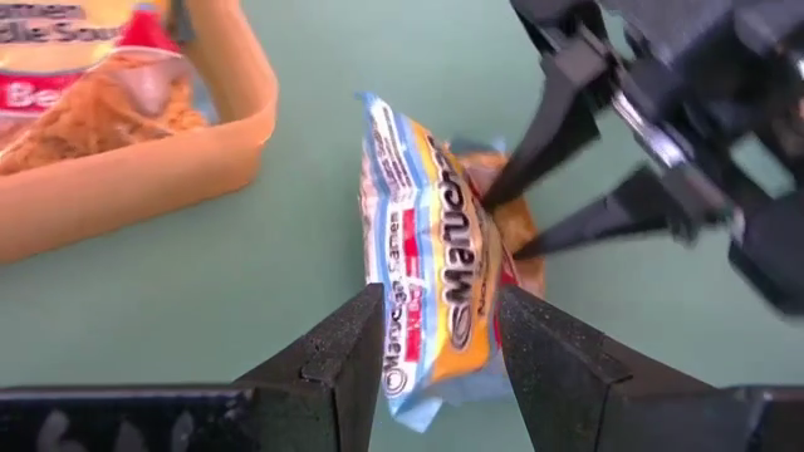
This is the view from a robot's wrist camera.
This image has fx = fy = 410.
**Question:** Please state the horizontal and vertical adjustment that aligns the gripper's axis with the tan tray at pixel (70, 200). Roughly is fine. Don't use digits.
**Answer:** left: thirteen centimetres, up: two centimetres

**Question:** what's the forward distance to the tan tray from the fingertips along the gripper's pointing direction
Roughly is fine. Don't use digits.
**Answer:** five centimetres

